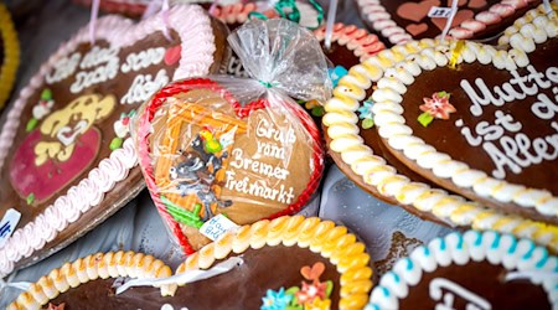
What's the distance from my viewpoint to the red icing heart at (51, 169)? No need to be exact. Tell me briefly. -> Maybe 879 mm.
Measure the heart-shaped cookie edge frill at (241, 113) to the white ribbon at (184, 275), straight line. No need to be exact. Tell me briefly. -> 132 mm
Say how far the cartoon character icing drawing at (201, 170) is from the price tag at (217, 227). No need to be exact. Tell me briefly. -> Straight line: 45 mm.
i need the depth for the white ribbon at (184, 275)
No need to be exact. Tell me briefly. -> Roughly 764 mm.
